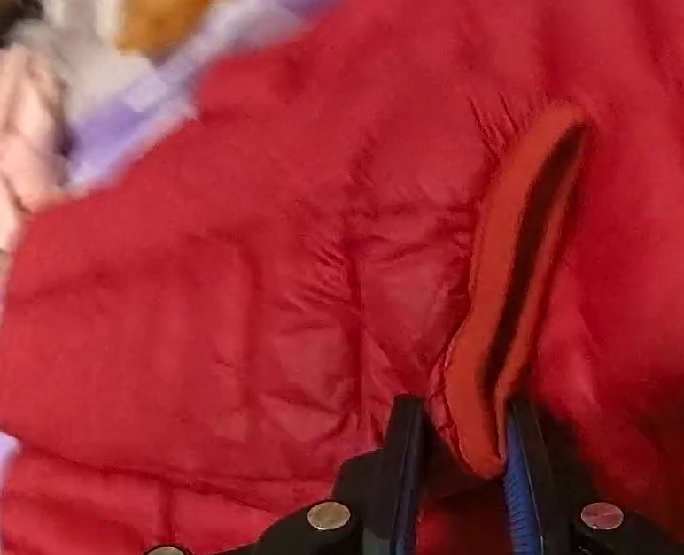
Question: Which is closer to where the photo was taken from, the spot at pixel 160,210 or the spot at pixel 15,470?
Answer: spot at pixel 160,210

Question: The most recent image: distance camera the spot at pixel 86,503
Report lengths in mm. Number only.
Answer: 222

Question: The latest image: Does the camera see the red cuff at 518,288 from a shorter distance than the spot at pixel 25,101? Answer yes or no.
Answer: yes

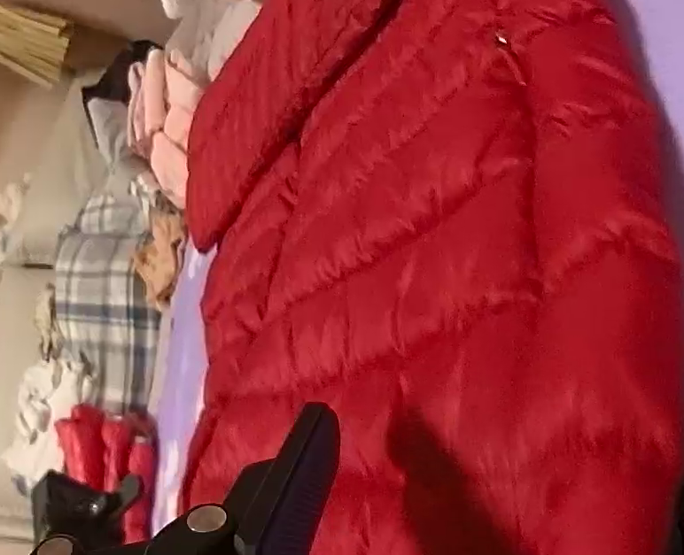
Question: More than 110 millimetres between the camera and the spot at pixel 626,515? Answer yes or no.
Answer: no

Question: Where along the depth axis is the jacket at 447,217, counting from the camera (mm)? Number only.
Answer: 138

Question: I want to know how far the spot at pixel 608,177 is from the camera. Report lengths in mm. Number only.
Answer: 94

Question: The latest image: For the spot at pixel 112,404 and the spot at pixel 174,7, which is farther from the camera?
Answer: spot at pixel 112,404

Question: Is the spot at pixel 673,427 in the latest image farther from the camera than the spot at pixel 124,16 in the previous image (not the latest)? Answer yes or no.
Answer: no

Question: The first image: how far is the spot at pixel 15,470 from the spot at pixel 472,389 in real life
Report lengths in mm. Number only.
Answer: 326

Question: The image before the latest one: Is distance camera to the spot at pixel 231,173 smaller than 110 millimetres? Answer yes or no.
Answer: no

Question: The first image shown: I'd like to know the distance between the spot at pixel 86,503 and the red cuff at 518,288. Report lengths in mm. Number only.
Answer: 217

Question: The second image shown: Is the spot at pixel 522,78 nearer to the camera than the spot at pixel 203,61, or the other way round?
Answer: spot at pixel 522,78

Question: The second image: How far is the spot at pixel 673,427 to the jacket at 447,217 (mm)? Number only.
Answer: 82

